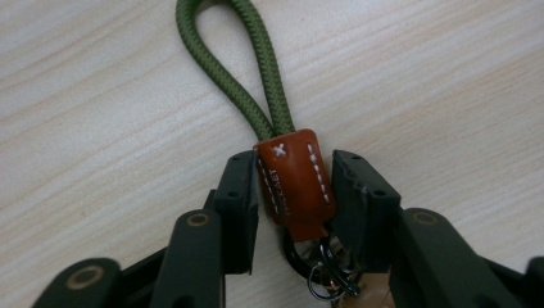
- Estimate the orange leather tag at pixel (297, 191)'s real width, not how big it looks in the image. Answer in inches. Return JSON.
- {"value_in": 0.8}
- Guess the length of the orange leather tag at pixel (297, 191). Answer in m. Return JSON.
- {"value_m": 0.034}
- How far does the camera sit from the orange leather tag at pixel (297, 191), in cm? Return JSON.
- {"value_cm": 8.5}
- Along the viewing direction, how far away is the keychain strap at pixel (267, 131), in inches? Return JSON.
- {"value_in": 4.0}
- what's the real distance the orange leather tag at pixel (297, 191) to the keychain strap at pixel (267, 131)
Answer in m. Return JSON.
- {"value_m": 0.028}
